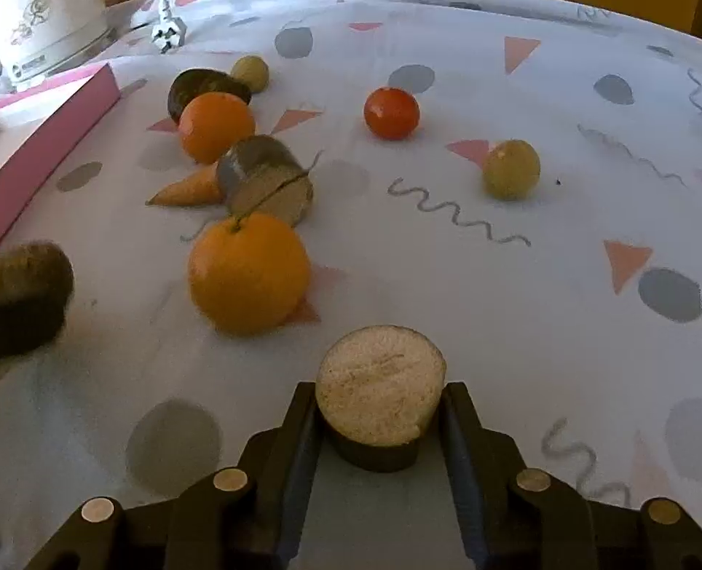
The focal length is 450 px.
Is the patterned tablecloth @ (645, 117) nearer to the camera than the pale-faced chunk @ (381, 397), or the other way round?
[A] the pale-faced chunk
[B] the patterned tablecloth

A

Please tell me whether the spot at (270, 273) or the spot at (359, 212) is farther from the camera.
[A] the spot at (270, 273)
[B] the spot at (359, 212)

B

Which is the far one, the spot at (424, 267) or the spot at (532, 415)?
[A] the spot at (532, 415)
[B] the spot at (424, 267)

B

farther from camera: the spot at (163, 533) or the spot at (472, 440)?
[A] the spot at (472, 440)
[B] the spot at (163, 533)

A

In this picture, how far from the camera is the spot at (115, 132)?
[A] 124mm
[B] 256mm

B

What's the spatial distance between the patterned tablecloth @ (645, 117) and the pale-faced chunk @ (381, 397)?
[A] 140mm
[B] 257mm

B

